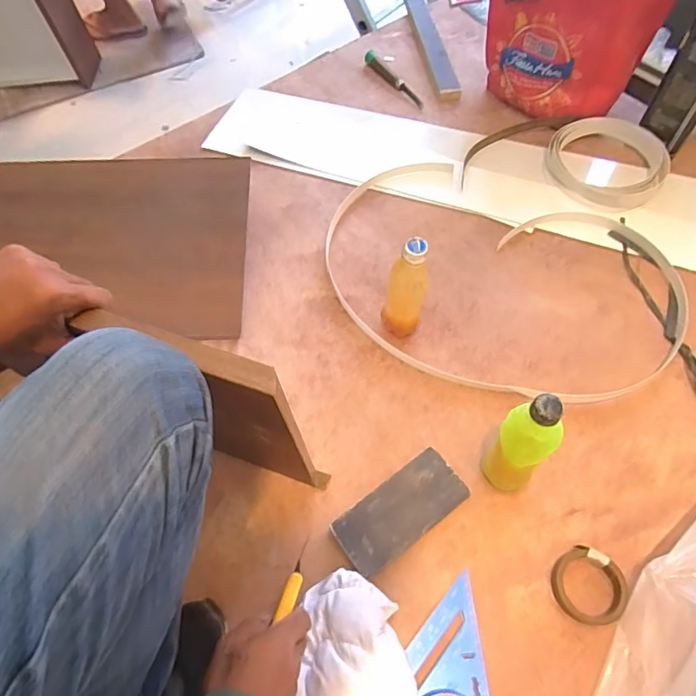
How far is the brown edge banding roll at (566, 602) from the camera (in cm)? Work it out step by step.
Opposite edges: (588, 546), (588, 625)
Real span across the line of sight ≈ 9.4 cm
Span in pixels = 625 - 546 = 79 px
Focal length ≈ 490 px
Distance = focal length · real span / span in pixels = 490 · 9.4 / 79 = 58.3 cm
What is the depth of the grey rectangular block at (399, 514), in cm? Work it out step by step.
Opposite edges: (345, 556), (452, 469)
Real span across the line of sight ≈ 18.0 cm
Span in pixels = √((452 - 345)² + (556 - 469)²) = 138 px
Distance = focal length · real span / span in pixels = 490 · 18.0 / 138 = 63.9 cm
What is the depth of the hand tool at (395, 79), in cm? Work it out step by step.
Opposite edges: (365, 54), (422, 108)
Real span across the line of sight ≈ 17.0 cm
Span in pixels = √((422 - 365)² + (108 - 54)²) = 79 px
Distance = focal length · real span / span in pixels = 490 · 17.0 / 79 = 105.4 cm
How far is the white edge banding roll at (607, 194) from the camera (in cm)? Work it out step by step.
Opposite edges: (544, 163), (670, 163)
Real span across the line of sight ≈ 23.1 cm
Span in pixels = 670 - 544 = 126 px
Distance = focal length · real span / span in pixels = 490 · 23.1 / 126 = 89.8 cm
